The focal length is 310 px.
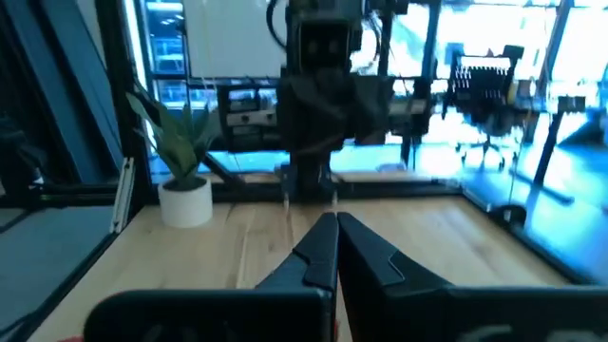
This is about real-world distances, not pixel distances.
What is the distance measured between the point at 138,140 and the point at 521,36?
4023 millimetres

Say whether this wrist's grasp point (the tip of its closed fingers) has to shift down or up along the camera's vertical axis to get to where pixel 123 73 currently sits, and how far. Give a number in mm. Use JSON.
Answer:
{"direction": "up", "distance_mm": 201}

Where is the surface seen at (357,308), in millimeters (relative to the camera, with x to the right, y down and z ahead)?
(12, 34, 77)

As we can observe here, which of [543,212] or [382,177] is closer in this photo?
[382,177]

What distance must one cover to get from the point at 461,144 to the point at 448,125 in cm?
26.0

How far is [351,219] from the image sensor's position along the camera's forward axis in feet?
0.326

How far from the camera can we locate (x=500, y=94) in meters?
2.343

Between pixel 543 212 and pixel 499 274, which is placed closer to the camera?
pixel 499 274

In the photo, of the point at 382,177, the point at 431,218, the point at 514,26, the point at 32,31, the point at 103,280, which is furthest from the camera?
the point at 514,26

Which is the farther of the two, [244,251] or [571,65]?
[571,65]

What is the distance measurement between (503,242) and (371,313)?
0.613 m

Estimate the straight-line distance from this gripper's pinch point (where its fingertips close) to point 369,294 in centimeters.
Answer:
4.2

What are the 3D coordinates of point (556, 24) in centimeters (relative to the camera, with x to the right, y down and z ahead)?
(262.8, -158.6, 328.1)

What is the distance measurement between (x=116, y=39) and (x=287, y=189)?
17.06 inches

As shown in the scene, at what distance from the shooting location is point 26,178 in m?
0.637

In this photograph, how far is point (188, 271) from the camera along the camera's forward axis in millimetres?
478

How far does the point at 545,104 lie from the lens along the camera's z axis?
251.3 cm

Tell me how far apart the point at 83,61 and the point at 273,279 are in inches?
117.70

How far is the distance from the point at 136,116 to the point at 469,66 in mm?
2372

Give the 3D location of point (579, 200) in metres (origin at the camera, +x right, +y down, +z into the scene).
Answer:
(2.452, 0.259, 2.799)

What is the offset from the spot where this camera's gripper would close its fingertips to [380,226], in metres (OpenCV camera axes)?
(0.129, 0.088, 0.505)

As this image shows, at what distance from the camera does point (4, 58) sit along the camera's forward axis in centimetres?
176.9

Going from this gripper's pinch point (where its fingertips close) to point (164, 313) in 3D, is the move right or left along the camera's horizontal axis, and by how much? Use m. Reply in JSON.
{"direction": "left", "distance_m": 0.027}

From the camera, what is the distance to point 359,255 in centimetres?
7.4

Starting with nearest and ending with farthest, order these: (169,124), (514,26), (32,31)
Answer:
(169,124), (32,31), (514,26)

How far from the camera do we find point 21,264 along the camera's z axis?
1.569 feet

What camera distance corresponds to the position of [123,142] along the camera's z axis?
0.613 meters
